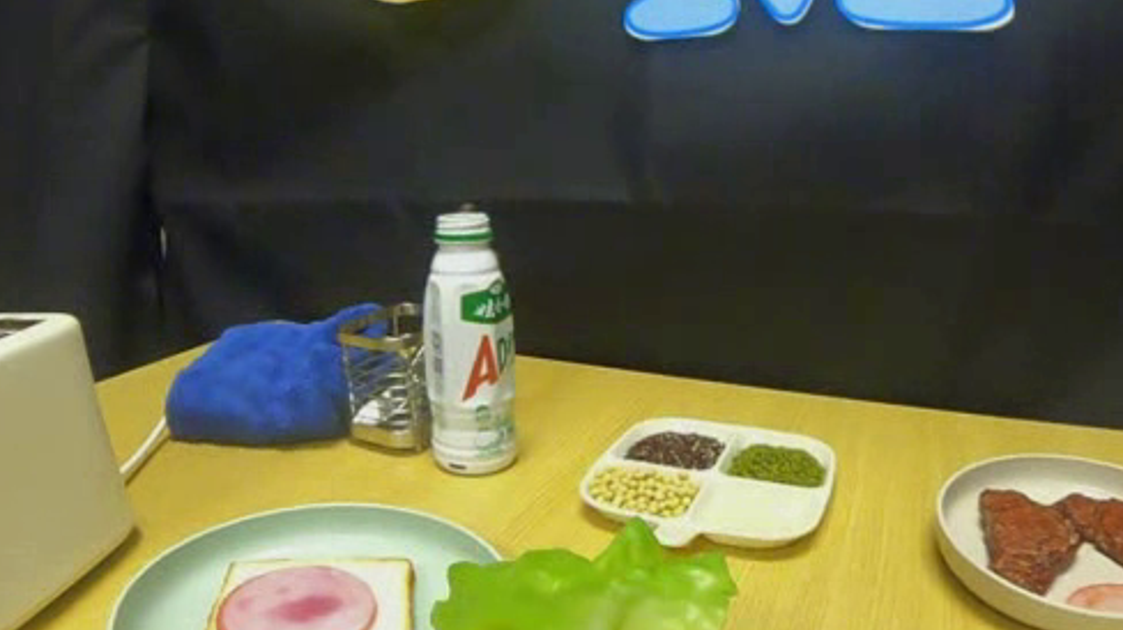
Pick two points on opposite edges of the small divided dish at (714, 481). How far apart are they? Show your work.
Physical size ≈ 16.7 cm
Edge pixels: (589, 470), (829, 501)
Size in pixels = √((829 − 589)² + (501 − 470)²) = 242 px
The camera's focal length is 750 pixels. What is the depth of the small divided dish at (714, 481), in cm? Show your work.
Distance = focal length × physical size ÷ size in pixels = 750 × 16.7 ÷ 242 = 51.8 cm
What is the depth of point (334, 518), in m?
0.427
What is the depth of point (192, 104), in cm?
96.5
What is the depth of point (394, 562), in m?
0.370
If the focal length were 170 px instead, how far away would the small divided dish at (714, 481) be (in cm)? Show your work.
Distance = focal length × physical size ÷ size in pixels = 170 × 16.7 ÷ 242 = 11.7 cm
